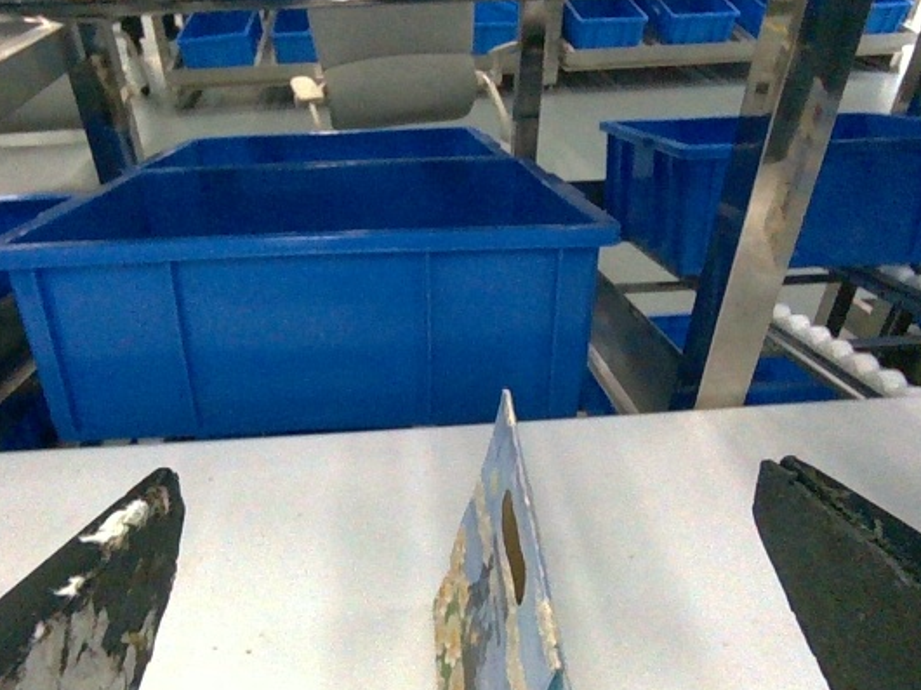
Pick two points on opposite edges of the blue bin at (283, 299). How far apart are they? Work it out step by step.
Actual span ≈ 42.8 cm
Edge pixels: (22, 311), (593, 285)
Span in the image = sqrt((593 - 22)^2 + (311 - 285)^2) = 572 px
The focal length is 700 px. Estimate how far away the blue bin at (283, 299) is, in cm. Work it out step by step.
Depth = focal length * actual span / span in the image = 700 * 42.8 / 572 = 52.4 cm
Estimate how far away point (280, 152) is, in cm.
112.7
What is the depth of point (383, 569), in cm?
40.7
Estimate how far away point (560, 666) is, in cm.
19.7
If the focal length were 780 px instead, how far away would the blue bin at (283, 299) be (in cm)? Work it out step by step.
Depth = focal length * actual span / span in the image = 780 * 42.8 / 572 = 58.4 cm
